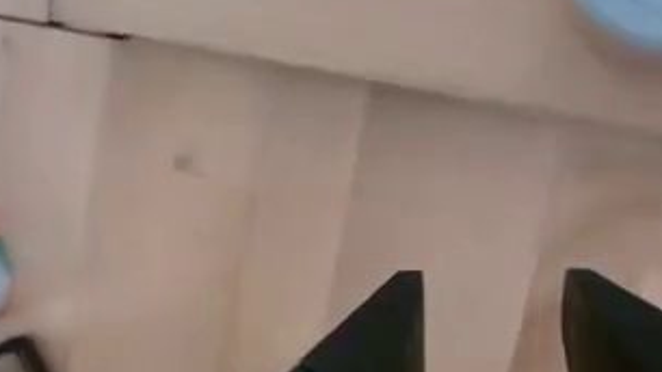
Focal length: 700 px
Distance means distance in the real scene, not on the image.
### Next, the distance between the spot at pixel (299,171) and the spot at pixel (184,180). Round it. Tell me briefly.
Straight line: 6 cm.

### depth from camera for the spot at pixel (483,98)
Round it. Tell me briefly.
It's about 27 cm away.

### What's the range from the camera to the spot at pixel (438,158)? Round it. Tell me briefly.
The spot at pixel (438,158) sits about 33 cm away.

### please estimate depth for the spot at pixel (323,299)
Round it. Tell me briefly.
Roughly 35 cm.

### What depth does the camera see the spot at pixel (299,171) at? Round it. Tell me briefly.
It's 35 cm away.

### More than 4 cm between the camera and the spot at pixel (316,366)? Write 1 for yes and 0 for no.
1

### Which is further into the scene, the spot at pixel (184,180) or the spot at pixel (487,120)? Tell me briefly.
The spot at pixel (184,180) is more distant.

